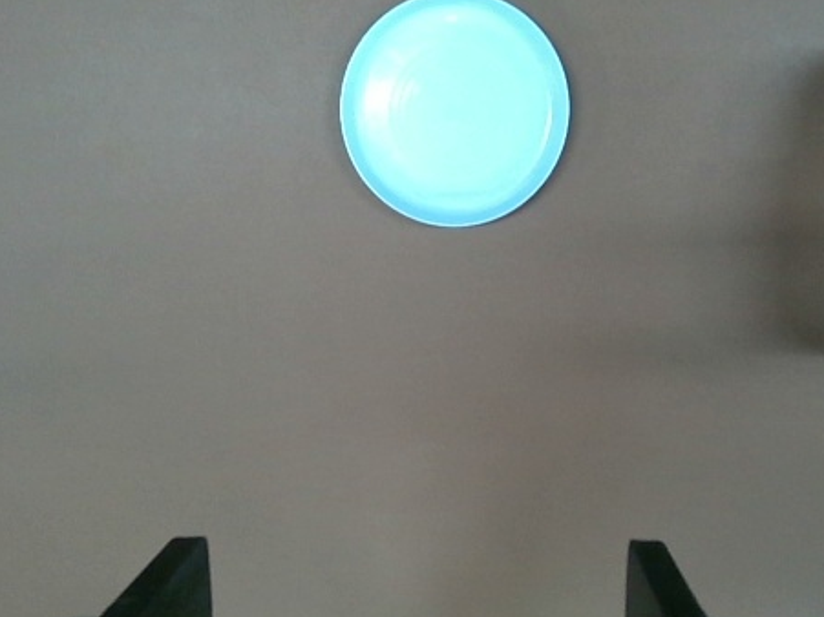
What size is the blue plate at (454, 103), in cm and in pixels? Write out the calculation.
Real size ~ 18.4 cm
Edges: (373, 26), (536, 189)
Size in the image = sqrt((536 - 373)**2 + (189 - 26)**2) = 231 px
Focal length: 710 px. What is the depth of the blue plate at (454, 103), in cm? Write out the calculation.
Depth = focal length * real size / size in the image = 710 * 18.4 / 231 = 56.6 cm
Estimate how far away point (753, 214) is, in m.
0.597
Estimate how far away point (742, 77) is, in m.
0.573
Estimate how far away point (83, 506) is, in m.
0.686
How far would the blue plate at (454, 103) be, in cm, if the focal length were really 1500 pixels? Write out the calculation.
Depth = focal length * real size / size in the image = 1500 * 18.4 / 231 = 119.5 cm
